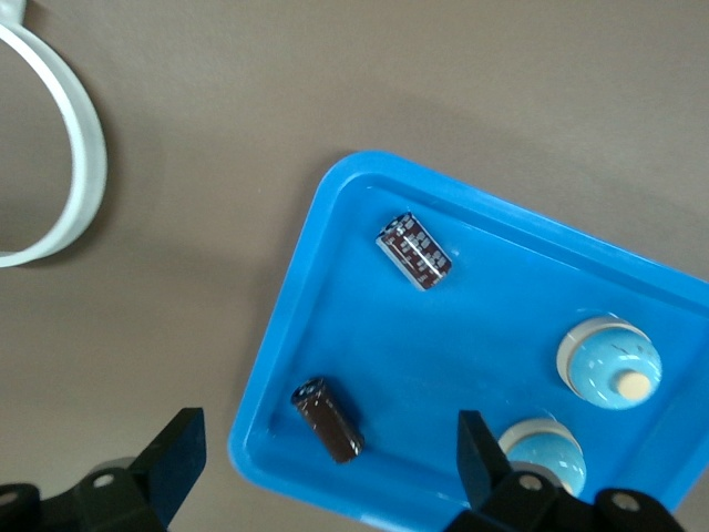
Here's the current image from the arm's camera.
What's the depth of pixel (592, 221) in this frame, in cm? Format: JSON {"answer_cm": 29.5}
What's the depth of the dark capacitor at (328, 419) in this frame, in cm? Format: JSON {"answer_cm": 31.3}
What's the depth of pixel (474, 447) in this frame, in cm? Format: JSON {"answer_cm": 12.6}
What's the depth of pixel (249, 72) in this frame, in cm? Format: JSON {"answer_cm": 27.6}
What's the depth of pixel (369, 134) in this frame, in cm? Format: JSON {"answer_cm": 28.5}
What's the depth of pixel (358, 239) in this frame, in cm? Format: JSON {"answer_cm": 30.0}
